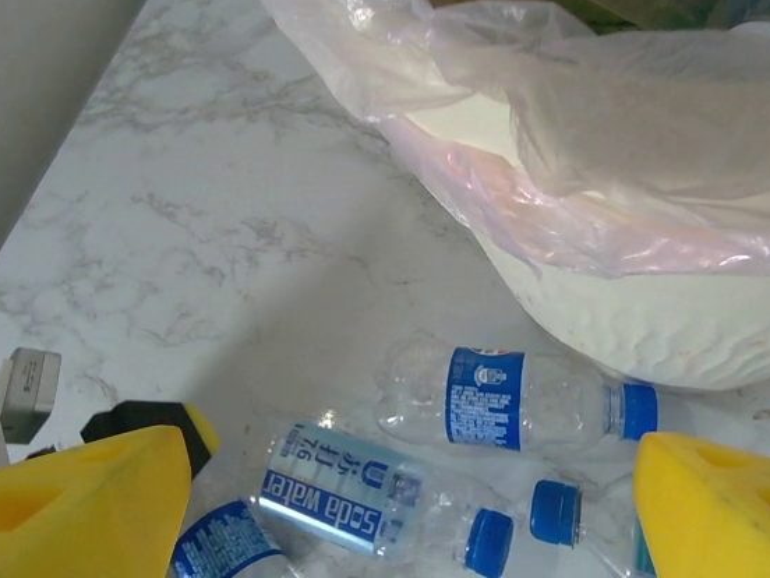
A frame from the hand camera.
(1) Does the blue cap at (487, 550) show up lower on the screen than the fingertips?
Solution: yes
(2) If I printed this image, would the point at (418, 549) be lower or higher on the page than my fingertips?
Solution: lower
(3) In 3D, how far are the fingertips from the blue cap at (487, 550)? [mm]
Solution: 232 mm
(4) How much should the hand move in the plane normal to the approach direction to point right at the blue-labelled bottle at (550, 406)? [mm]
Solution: right: 74 mm, down: 128 mm
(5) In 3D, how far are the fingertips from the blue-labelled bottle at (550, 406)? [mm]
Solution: 220 mm
